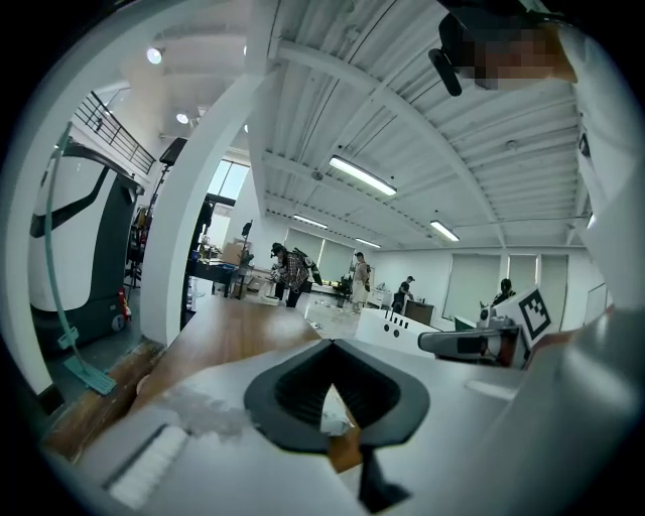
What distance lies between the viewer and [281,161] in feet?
7.998

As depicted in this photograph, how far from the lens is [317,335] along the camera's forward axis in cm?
73.9

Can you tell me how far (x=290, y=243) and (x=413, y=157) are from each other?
172.48 inches

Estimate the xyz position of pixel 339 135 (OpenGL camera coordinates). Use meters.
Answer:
(0.186, 1.756, -1.778)

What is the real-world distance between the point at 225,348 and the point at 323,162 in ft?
8.954

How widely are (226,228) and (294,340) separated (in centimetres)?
655.4

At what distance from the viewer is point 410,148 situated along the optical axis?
63.78 inches

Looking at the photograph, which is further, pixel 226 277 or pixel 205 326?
pixel 226 277

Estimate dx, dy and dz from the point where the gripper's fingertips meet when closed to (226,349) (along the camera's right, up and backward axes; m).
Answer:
(-0.341, -0.244, -0.304)

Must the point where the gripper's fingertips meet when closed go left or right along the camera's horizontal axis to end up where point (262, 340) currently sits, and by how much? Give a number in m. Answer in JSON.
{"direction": "left", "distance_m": 0.265}

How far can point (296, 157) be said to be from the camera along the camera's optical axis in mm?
2436

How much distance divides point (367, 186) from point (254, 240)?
4298 millimetres

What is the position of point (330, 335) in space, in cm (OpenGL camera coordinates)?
(7.1, -127.2, -244.1)

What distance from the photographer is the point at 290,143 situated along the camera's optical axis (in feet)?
6.896

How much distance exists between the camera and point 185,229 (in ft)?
2.594

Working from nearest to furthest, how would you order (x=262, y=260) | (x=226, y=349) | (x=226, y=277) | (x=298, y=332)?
(x=226, y=349) < (x=298, y=332) < (x=226, y=277) < (x=262, y=260)

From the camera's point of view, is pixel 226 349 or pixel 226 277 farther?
pixel 226 277

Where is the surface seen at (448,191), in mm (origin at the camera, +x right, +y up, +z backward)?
(2158, 1207, -2109)

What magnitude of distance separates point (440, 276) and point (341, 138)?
14.614 feet

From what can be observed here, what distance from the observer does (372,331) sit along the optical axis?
7.559 ft

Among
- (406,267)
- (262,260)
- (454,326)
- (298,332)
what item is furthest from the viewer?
(262,260)

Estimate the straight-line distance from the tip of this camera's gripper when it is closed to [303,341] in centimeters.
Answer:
62.0

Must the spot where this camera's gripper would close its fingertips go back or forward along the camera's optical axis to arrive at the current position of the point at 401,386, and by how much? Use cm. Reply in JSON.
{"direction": "back", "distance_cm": 5.3}

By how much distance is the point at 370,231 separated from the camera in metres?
4.802

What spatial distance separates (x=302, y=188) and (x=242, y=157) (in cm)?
433.0

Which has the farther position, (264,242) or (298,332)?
(264,242)

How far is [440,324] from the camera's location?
3.575 m
